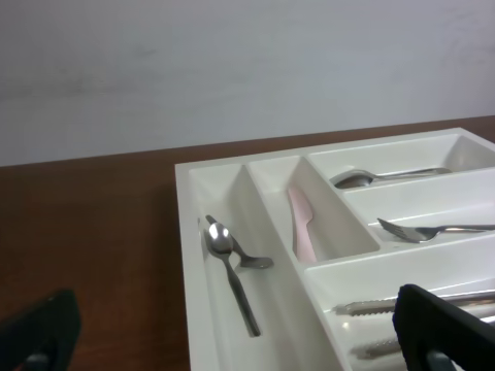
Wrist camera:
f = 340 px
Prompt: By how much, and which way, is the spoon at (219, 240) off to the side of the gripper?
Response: left by 2.2 centimetres

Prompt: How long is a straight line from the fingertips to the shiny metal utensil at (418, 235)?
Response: 33.3 centimetres

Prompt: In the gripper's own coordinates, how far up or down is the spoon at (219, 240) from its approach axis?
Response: down by 14.3 centimetres

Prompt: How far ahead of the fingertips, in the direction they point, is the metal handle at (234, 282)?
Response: 18.2 centimetres

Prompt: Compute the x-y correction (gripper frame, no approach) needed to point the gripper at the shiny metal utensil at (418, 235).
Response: right by 19.6 centimetres; down by 13.6 centimetres

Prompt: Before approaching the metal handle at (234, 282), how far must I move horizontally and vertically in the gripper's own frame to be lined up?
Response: left by 0.4 centimetres; down by 15.8 centimetres

